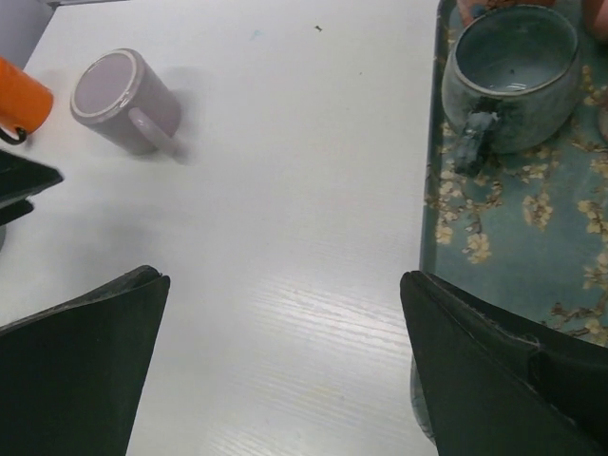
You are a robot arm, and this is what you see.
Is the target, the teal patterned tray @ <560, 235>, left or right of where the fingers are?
Right
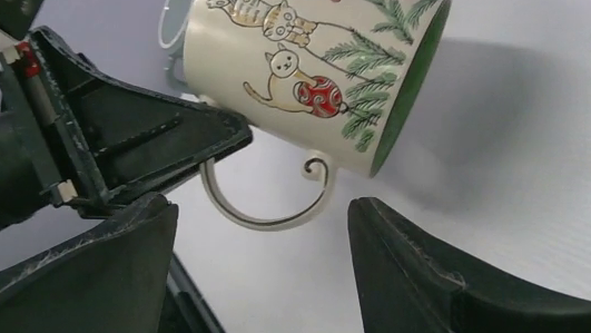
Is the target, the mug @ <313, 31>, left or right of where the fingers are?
Right
